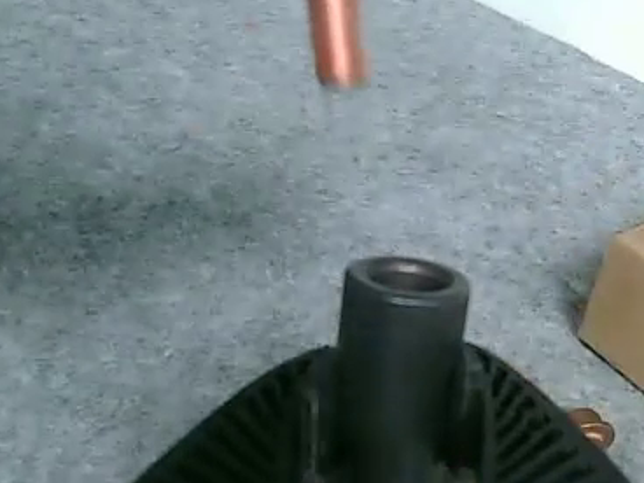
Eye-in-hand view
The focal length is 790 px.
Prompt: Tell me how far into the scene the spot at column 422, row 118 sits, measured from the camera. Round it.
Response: Approximately 42 centimetres.

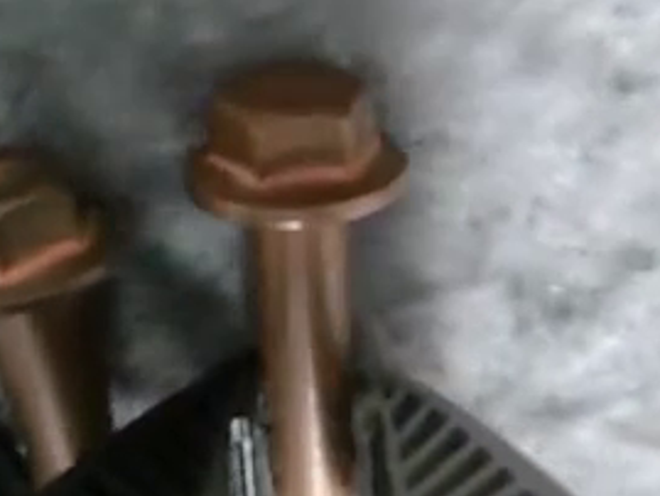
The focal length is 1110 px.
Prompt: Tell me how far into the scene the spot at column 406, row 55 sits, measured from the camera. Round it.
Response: Approximately 11 centimetres.

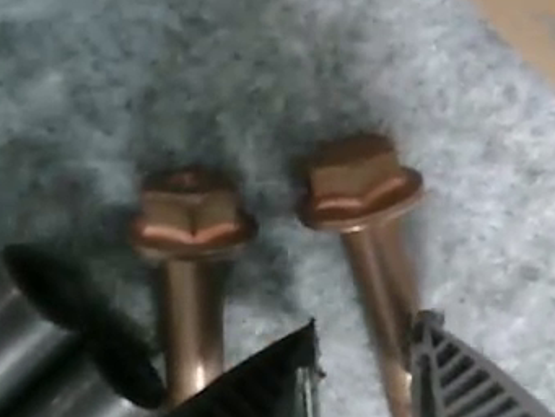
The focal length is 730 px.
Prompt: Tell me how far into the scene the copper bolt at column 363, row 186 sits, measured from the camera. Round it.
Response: Approximately 11 centimetres.

